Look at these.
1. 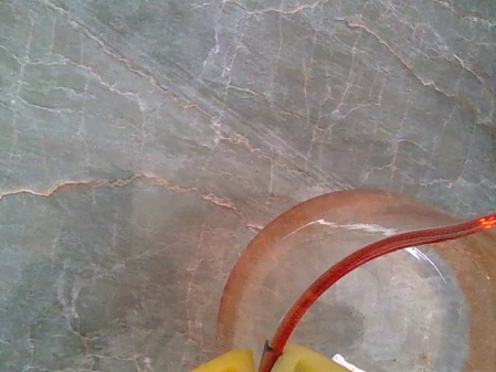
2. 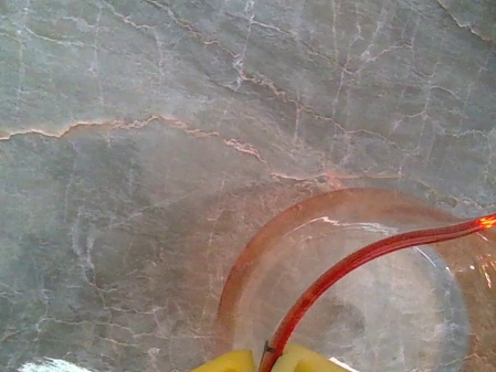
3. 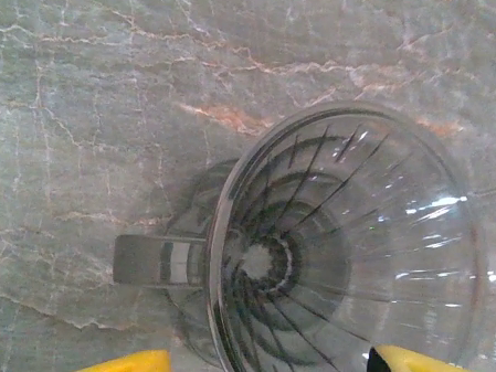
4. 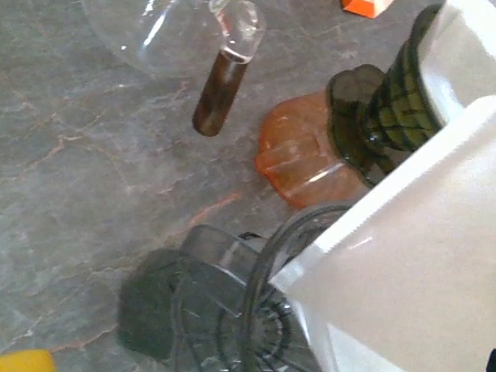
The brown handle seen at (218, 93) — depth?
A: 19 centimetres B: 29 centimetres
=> B
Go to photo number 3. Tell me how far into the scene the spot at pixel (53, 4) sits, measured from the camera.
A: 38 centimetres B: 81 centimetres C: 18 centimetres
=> C
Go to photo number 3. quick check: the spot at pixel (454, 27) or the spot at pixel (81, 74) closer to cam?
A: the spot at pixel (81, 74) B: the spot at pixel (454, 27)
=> A
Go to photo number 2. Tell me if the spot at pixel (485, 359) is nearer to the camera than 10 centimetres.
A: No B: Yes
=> A
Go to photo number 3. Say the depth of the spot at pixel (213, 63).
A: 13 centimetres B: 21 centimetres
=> B
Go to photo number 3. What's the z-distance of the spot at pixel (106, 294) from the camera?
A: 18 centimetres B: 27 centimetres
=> A
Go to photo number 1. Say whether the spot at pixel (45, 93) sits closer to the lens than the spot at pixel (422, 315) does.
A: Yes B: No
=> A
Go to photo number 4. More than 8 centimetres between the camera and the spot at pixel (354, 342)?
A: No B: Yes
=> B
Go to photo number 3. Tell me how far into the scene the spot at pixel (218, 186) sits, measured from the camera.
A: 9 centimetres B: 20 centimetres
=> B
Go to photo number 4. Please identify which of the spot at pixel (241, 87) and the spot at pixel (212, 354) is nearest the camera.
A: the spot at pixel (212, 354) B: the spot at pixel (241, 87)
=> A
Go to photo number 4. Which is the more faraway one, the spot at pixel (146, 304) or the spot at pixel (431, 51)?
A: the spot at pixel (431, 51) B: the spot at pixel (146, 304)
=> B
